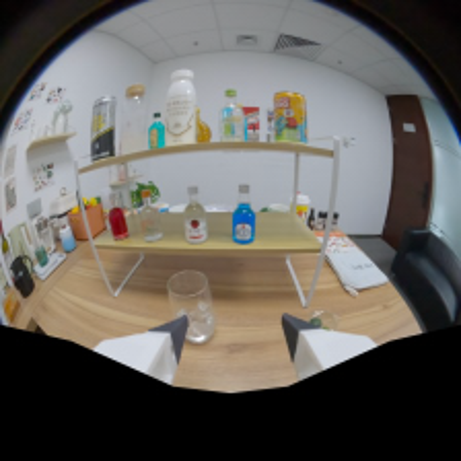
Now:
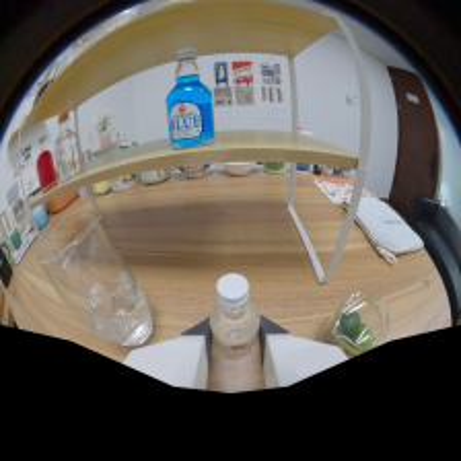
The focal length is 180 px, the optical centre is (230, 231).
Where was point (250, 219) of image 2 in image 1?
[261, 269]
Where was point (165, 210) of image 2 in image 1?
[200, 259]
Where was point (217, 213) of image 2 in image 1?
[238, 263]
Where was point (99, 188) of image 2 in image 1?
hidden
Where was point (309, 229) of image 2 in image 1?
[299, 276]
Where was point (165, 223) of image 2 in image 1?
[203, 269]
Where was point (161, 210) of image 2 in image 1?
[197, 259]
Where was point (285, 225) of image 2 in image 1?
[283, 273]
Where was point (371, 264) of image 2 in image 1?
[338, 296]
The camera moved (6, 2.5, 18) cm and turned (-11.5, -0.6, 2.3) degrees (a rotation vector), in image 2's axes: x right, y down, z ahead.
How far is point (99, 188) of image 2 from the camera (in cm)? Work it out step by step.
Match in image 1: hidden, so can't triangulate
Estimated depth ≈ 53.3 cm
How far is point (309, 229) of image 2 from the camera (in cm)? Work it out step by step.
Match in image 1: (299, 276)
Lens distortion: too large to triangulate
Estimated depth ≈ 30.1 cm
